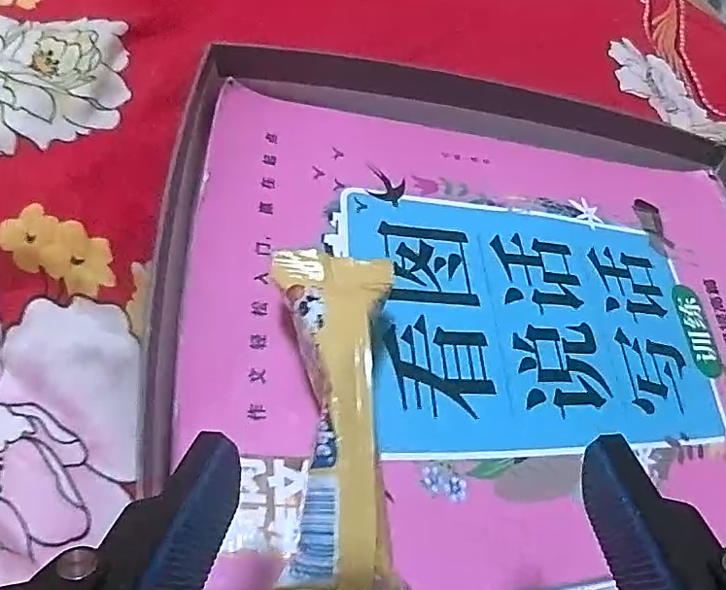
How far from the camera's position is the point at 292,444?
18.4cm

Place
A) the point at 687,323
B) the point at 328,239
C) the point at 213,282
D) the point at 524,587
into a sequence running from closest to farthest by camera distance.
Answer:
the point at 524,587 < the point at 213,282 < the point at 328,239 < the point at 687,323

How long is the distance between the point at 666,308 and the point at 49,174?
10.60 inches

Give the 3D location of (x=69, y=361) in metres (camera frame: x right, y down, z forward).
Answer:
(-0.094, 0.021, 0.176)

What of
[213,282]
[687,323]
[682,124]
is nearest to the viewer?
[213,282]

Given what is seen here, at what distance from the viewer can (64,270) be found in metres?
0.179

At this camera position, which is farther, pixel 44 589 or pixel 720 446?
pixel 720 446

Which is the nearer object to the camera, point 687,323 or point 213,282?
point 213,282

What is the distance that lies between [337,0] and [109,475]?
0.302 m

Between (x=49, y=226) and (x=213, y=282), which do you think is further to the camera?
(x=213, y=282)

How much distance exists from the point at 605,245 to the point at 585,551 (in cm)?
14.8

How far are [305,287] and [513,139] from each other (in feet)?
0.532

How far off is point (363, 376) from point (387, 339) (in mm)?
50

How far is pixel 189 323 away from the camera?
0.197 m

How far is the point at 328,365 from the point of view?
16.5 cm

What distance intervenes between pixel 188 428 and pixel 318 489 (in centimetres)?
5.0

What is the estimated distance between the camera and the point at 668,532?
0.079 m

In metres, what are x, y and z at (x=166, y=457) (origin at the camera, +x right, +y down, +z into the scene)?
(-0.058, 0.047, 0.164)

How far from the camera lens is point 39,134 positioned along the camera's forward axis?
7.97 inches

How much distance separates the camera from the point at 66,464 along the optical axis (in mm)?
164

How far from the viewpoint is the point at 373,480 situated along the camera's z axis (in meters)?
0.154

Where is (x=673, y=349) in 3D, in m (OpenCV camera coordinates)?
(0.139, 0.025, 0.244)

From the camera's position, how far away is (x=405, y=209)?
25.1 centimetres
